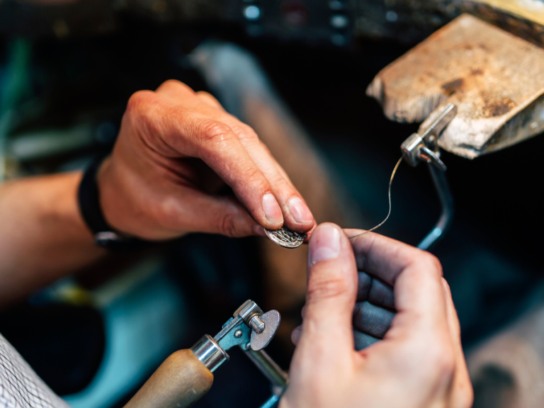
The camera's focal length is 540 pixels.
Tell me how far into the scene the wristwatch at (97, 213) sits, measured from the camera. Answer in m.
0.377 m
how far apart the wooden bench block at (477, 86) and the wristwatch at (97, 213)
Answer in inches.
10.3 in
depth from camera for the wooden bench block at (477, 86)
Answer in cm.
30.5 cm
